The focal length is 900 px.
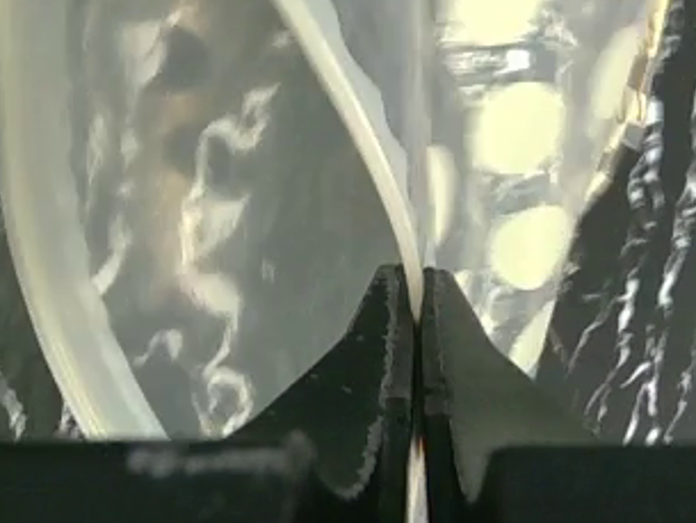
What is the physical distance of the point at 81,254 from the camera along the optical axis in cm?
27.1

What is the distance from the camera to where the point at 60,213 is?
0.262 m

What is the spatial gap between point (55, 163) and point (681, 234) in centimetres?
33.1

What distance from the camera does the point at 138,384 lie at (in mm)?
299

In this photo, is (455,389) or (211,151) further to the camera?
(211,151)

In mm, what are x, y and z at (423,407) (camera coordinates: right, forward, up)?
(8, 93, -15)

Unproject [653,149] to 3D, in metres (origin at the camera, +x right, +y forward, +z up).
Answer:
(0.148, 0.418, 0.054)

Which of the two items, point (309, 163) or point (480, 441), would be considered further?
point (309, 163)

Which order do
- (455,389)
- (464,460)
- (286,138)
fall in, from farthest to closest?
(286,138) → (455,389) → (464,460)

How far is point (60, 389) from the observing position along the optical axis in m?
0.284

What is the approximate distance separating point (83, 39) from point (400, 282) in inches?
5.78

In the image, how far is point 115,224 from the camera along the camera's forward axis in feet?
0.895

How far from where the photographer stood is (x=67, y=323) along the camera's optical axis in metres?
0.276

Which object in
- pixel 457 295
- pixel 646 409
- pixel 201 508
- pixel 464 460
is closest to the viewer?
pixel 201 508

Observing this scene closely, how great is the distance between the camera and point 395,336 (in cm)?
11.4

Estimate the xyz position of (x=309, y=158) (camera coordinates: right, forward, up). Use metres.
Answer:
(-0.011, 0.273, 0.031)

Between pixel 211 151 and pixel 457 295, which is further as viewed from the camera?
pixel 211 151

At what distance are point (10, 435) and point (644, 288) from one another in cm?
31.1

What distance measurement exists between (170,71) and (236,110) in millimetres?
22

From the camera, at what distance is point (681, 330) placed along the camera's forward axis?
50.1cm

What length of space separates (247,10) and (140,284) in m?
0.092

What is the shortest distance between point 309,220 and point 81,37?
0.292ft

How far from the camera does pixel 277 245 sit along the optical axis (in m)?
0.294
